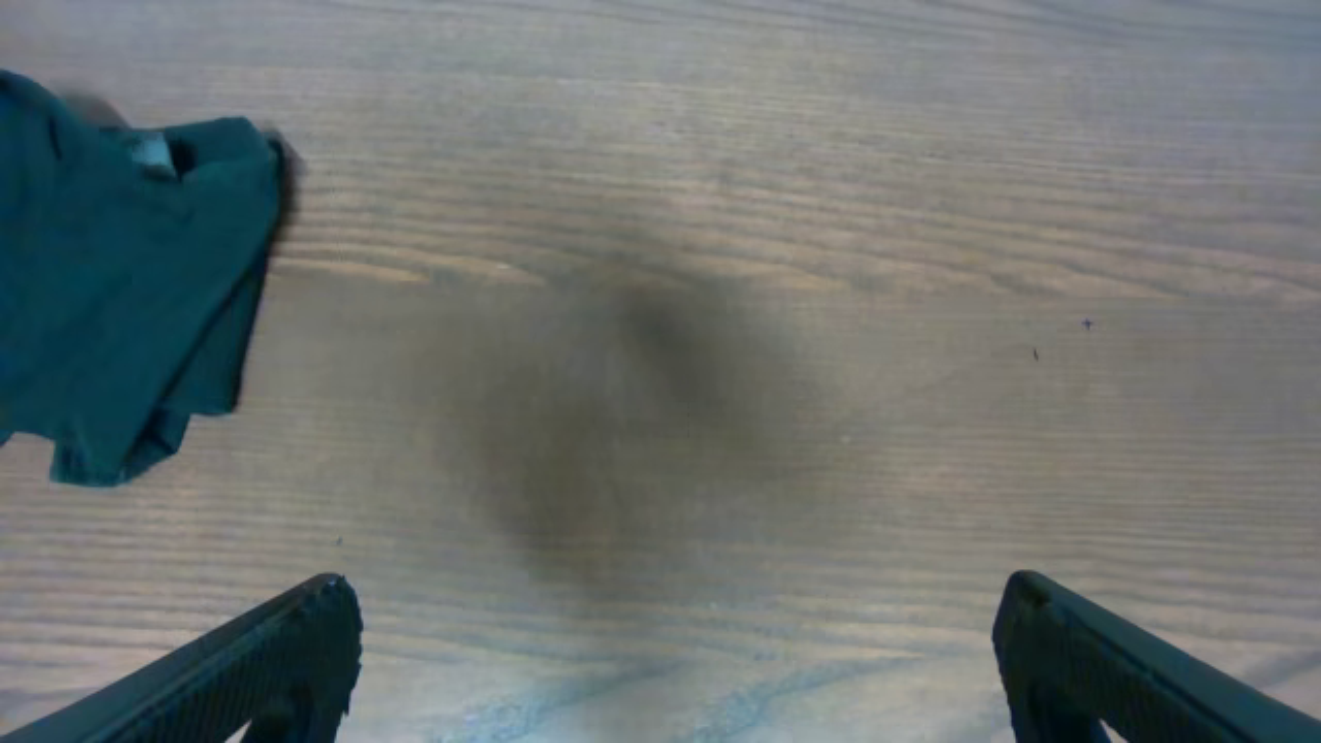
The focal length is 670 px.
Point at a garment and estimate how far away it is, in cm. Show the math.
Location: (135, 225)
Edges: (141, 133), (141, 471)
Apparent size = 471 - 133 = 338 px
True size ≈ 16.2 cm
Depth = focal length * true size / apparent size = 670 * 16.2 / 338 = 32.1 cm
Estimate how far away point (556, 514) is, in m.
0.30
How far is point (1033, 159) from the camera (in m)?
0.40
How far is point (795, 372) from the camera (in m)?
0.34
